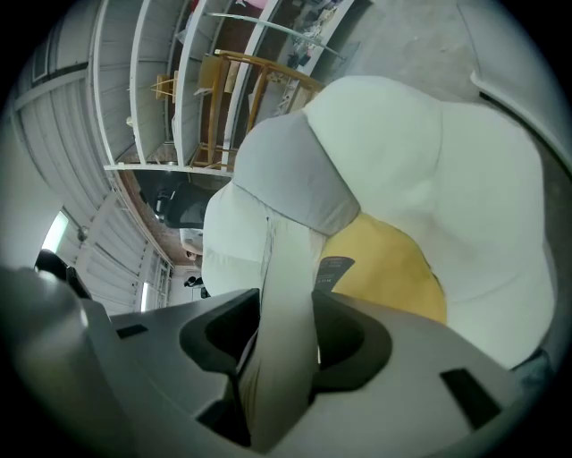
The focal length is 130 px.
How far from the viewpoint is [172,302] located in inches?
125.12

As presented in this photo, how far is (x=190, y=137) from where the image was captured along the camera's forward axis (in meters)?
1.208
